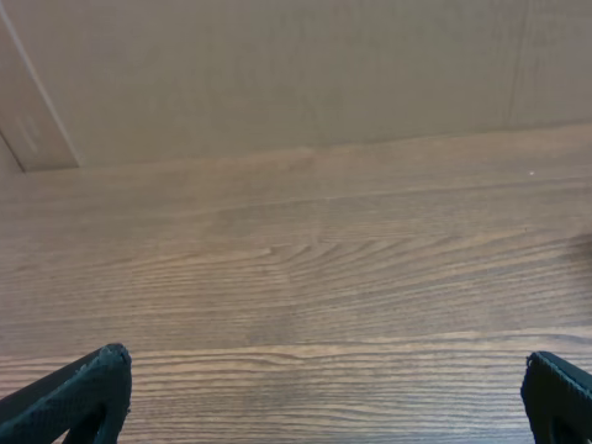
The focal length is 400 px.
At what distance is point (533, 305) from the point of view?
289mm

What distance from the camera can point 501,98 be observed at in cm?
53.1

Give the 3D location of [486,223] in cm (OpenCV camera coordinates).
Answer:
(18.9, 0.2, 38.1)

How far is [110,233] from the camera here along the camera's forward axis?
473 millimetres

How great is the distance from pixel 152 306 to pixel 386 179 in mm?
295

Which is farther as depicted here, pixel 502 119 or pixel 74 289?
pixel 502 119

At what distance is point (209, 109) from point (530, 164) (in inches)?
17.06

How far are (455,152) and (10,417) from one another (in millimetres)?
537

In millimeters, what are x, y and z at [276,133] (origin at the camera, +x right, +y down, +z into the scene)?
(-27, -128, 590)

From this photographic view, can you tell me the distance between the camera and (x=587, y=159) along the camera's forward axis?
45.4cm

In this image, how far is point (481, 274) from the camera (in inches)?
12.83

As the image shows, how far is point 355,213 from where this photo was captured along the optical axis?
0.432 m

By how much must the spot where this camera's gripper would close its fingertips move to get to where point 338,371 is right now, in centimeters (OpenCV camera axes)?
(2.2, 6.8, 17.6)

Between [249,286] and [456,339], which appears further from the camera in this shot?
[249,286]

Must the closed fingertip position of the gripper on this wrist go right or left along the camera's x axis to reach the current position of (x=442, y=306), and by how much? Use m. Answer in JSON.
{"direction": "right", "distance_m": 0.107}

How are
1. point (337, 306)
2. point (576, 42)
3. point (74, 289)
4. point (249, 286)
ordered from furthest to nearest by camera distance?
point (576, 42), point (74, 289), point (249, 286), point (337, 306)

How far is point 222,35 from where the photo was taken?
0.520 m

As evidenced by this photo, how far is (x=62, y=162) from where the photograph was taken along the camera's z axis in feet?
2.131

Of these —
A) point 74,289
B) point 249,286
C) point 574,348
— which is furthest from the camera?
point 74,289

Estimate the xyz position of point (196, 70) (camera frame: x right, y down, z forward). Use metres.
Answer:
(-0.132, -0.202, 0.549)

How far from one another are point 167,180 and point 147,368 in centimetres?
32.1

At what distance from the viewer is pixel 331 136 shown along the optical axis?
1.919ft

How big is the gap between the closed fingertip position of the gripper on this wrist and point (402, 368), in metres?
0.193

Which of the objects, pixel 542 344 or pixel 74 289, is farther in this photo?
pixel 74 289

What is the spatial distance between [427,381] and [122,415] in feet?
0.686

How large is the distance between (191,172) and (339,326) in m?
0.363

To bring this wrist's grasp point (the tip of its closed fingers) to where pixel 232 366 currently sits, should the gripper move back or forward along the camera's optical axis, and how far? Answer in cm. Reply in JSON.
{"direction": "forward", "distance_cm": 19.5}
